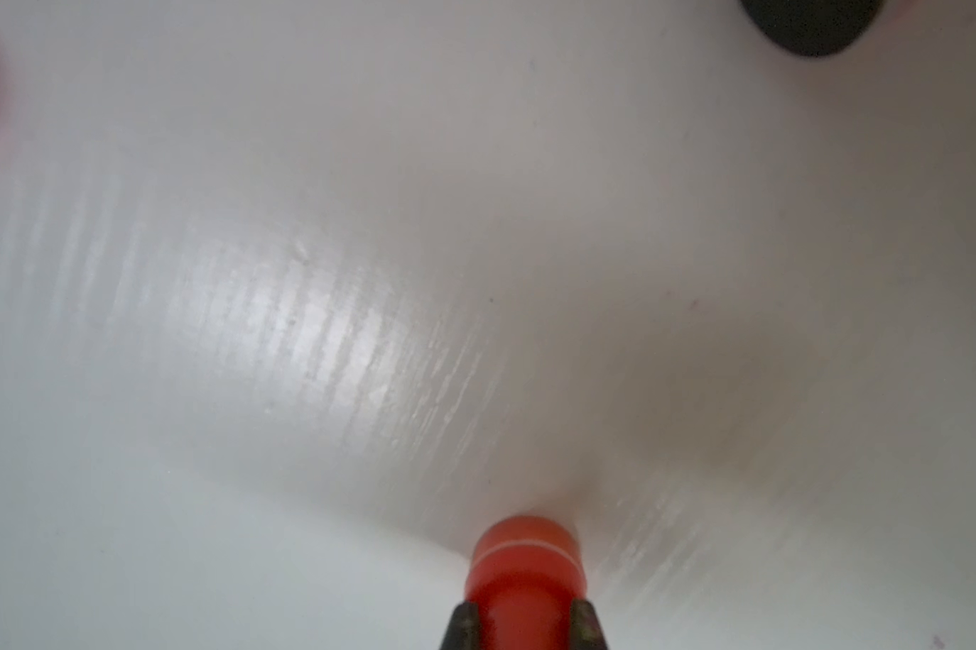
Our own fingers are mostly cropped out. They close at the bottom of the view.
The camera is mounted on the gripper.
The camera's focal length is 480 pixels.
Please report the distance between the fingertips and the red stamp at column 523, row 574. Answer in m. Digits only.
0.013
